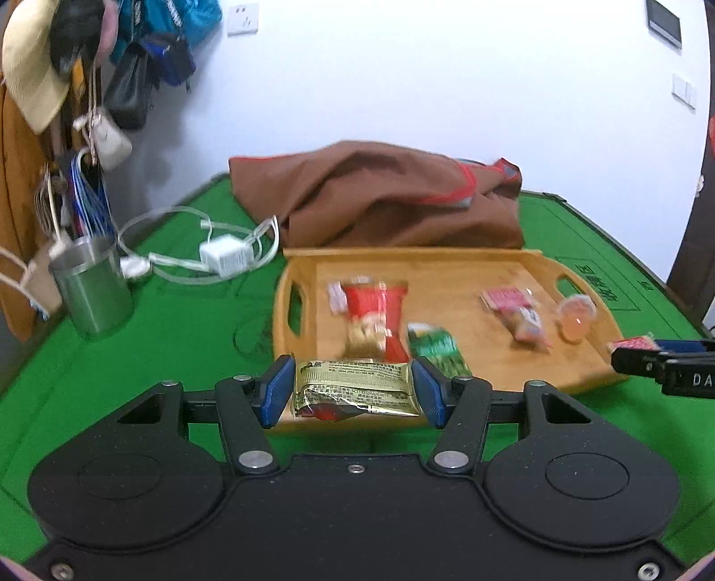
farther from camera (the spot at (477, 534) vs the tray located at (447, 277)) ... The tray located at (447, 277)
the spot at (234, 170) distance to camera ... 702 millimeters
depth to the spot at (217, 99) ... 755 millimeters
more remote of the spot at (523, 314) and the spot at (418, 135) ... The spot at (418, 135)
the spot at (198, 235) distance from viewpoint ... 521 millimeters
